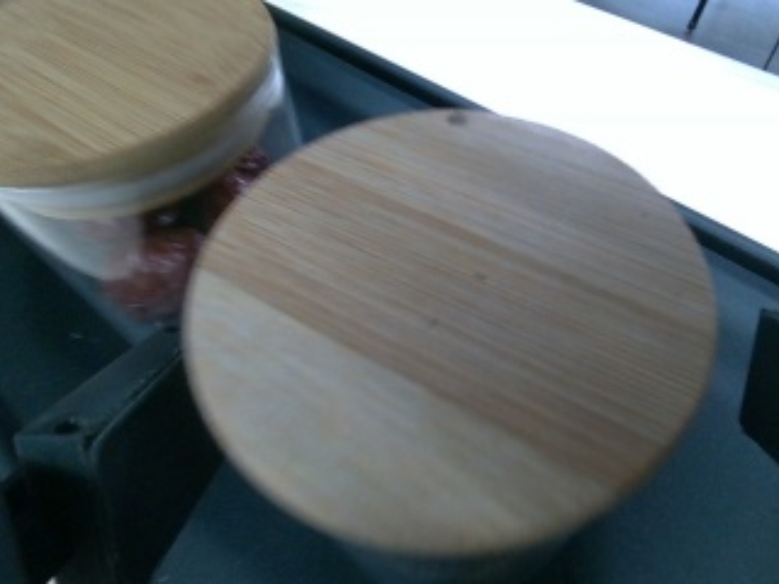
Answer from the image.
So if the lid at (451, 312) were to go to where the jar at (118, 122) is, what's that move in the camera's left/right, up/down and forward/back?
A: right by 5.6 centimeters; down by 3.1 centimeters; forward by 2.1 centimeters
B: left by 5.6 centimeters; up by 3.1 centimeters; forward by 2.1 centimeters
C: left by 5.6 centimeters; down by 3.1 centimeters; forward by 2.1 centimeters
D: right by 5.6 centimeters; up by 3.1 centimeters; forward by 2.1 centimeters
B: left by 5.6 centimeters; up by 3.1 centimeters; forward by 2.1 centimeters
With the gripper fingers opening to 5 centimeters, is the lid narrow enough to fit between them?
A: No
B: Yes
A: No
